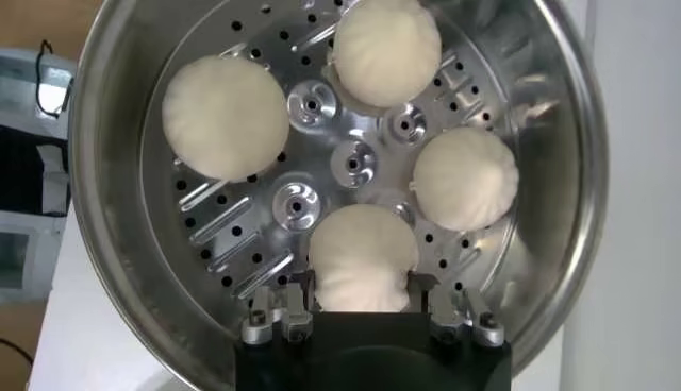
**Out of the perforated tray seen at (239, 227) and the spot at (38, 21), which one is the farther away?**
The spot at (38, 21) is the more distant one.

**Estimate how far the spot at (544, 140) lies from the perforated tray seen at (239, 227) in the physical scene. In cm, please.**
Best guess: 22.5 centimetres.

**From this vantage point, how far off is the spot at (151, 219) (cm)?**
About 21.4 centimetres.

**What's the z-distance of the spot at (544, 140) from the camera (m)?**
0.252 metres or so.

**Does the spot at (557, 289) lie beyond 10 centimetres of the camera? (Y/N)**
Y

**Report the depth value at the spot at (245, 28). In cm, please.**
That's 24.2 centimetres.

